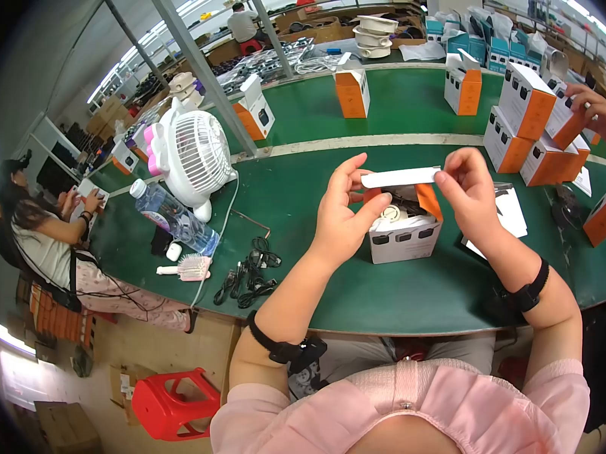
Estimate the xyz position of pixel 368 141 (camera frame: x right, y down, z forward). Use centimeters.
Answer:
(15.2, -20.3, 50.5)

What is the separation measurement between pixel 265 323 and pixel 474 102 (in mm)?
678

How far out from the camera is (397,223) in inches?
10.95

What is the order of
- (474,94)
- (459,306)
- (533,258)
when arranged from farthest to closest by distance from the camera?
(474,94) → (459,306) → (533,258)

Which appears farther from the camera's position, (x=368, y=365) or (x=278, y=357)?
(x=368, y=365)

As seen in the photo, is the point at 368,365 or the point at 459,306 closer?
the point at 459,306

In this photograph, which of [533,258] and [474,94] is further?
[474,94]

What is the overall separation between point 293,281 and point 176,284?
0.353 meters

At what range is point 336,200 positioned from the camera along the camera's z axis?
25.5cm

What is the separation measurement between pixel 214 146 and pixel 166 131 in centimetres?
11.1

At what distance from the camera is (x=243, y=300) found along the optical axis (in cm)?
40.7

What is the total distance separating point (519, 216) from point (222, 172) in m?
0.622

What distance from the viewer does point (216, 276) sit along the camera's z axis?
1.489ft

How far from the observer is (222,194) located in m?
0.571

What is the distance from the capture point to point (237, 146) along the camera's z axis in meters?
0.643

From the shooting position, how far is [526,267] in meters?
0.178

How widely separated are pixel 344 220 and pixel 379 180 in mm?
60

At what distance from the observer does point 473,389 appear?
0.485 ft

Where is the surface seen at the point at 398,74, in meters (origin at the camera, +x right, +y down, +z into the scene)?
(0.355, -0.591, 0.696)

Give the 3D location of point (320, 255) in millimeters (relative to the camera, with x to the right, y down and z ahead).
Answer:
(19, 33, 262)

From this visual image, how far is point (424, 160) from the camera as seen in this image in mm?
469

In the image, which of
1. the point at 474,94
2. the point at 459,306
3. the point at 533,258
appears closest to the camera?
the point at 533,258

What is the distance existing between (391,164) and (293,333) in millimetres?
418
